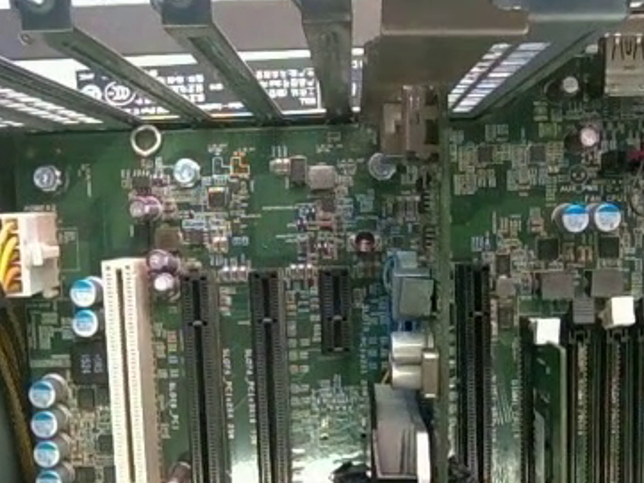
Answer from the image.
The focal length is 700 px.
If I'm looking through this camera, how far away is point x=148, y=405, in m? about 0.209 meters
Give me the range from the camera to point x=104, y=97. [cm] about 16.7 centimeters
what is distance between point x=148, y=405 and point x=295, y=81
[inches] about 4.3 inches
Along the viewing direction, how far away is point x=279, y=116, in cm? about 20.5 centimeters
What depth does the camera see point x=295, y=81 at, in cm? about 15.8 centimeters
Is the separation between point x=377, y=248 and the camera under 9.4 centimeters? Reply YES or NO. NO
